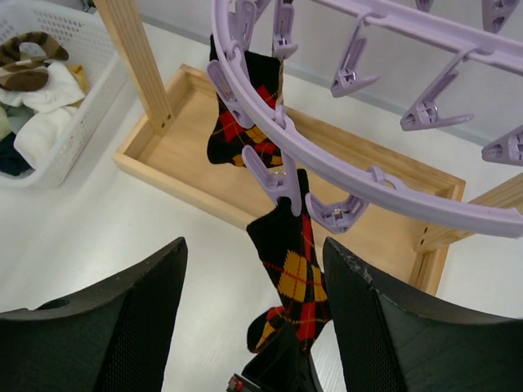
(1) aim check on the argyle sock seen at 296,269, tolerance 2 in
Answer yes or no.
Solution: no
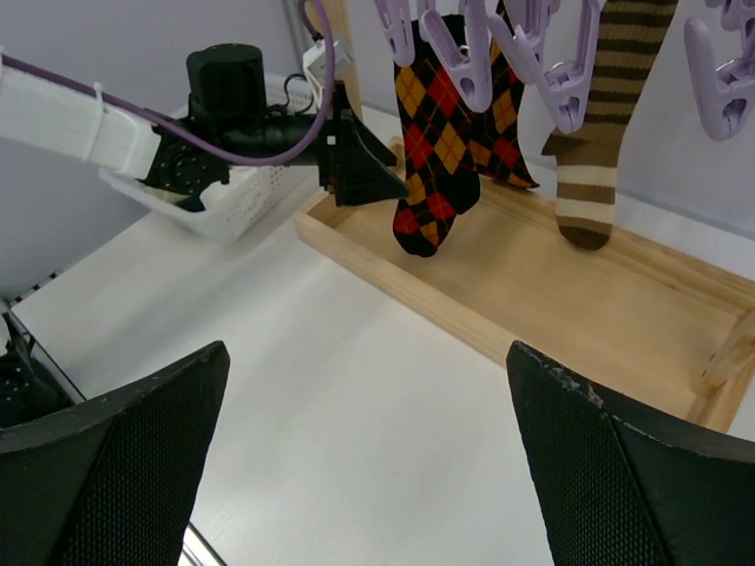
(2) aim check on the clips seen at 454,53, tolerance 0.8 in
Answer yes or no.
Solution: no
